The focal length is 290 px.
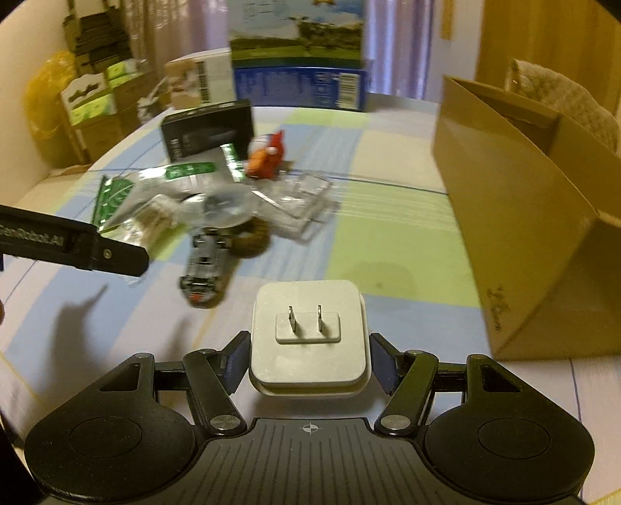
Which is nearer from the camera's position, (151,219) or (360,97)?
(151,219)

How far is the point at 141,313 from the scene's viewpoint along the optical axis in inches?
8.24

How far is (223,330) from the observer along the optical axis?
200mm

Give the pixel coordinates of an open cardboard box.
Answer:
(523, 202)

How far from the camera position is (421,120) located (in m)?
0.502

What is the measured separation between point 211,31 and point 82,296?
170.6 cm

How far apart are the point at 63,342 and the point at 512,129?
0.396 meters

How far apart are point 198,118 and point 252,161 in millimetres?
106

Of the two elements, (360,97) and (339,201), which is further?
(360,97)

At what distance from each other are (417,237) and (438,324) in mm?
100

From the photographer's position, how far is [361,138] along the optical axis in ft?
1.404

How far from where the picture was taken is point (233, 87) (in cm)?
53.9

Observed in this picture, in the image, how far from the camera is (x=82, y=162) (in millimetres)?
1072

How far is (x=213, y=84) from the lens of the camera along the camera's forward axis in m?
0.537

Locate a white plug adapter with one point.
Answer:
(308, 330)

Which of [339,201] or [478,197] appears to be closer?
[478,197]

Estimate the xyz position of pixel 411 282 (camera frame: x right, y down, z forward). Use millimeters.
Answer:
(84, 10, 230)

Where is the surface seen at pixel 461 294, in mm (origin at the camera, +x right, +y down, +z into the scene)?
(126, 21, 219)

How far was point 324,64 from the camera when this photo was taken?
46.3cm
